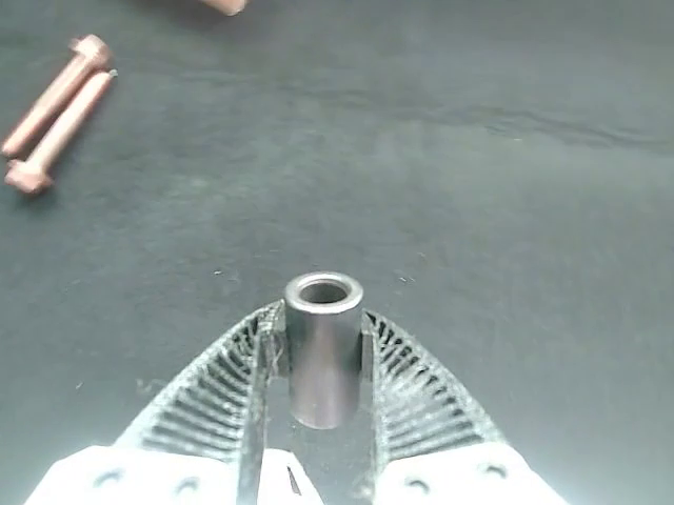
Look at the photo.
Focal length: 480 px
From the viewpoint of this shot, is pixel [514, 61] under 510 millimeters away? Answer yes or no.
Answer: yes
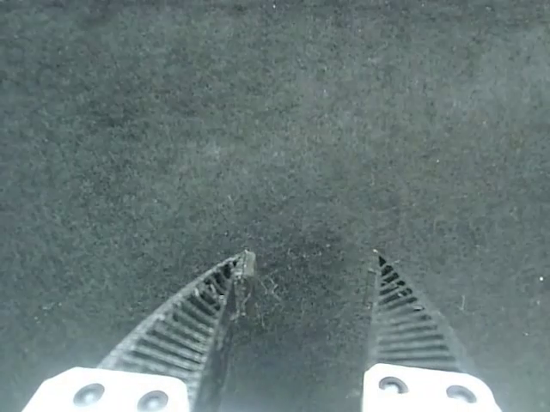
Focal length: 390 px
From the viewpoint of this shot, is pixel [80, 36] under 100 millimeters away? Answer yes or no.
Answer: no
